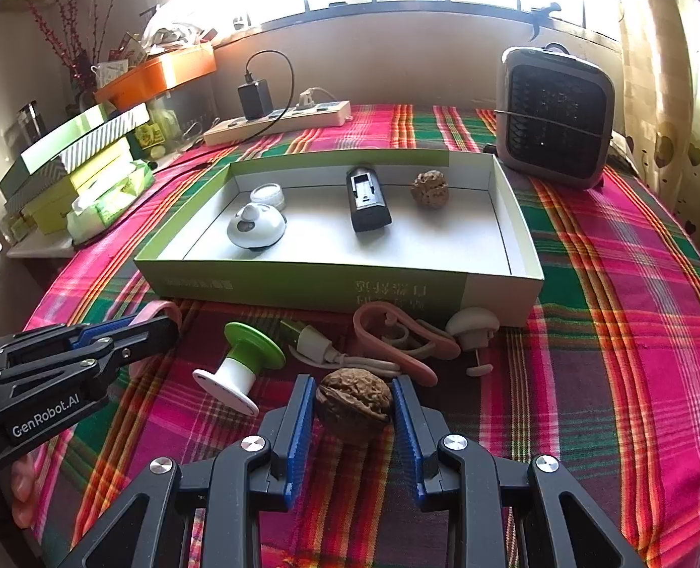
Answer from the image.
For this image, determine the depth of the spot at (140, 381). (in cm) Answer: 14.9 cm
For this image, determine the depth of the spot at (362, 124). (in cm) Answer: 41.8 cm
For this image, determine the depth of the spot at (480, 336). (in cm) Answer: 12.7 cm
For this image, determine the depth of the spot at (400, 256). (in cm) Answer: 19.2 cm
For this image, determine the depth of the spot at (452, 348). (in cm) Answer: 12.7 cm
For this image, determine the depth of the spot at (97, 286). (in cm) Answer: 23.0 cm
